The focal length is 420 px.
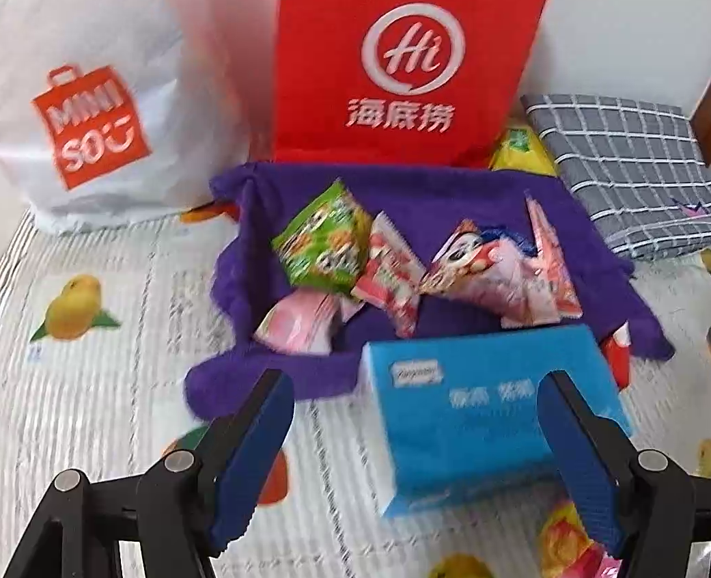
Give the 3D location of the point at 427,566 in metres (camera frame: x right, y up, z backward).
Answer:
(0.035, -0.159, -0.199)

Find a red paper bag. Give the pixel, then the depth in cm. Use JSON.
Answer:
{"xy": [408, 45], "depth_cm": 29.6}

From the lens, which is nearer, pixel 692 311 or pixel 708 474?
pixel 708 474

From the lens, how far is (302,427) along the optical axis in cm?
25.3

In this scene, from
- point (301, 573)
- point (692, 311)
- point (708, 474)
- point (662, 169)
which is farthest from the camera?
point (662, 169)

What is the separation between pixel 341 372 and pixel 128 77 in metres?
0.25

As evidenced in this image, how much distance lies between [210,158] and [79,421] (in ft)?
0.77

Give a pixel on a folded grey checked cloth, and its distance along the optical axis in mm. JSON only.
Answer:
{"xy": [628, 175], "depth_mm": 431}

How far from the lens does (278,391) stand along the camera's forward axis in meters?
0.11

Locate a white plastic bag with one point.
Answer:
(82, 52)

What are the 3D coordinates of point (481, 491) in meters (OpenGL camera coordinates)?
(0.067, -0.116, -0.211)

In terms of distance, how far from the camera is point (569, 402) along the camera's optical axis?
0.291ft

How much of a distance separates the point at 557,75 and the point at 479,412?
1.479ft

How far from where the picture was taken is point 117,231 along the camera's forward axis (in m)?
0.35

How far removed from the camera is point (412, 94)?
0.34m

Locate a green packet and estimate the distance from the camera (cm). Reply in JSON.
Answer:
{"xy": [323, 243], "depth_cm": 27.3}

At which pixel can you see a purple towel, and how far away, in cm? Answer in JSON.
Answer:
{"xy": [477, 195], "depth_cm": 40.7}

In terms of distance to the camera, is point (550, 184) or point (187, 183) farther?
point (550, 184)

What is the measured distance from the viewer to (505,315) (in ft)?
0.99

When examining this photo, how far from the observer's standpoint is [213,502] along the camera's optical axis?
0.07 metres

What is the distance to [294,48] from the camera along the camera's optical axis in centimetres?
28.8

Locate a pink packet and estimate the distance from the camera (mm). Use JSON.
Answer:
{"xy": [580, 565], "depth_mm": 158}

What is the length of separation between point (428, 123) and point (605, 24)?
0.30 meters
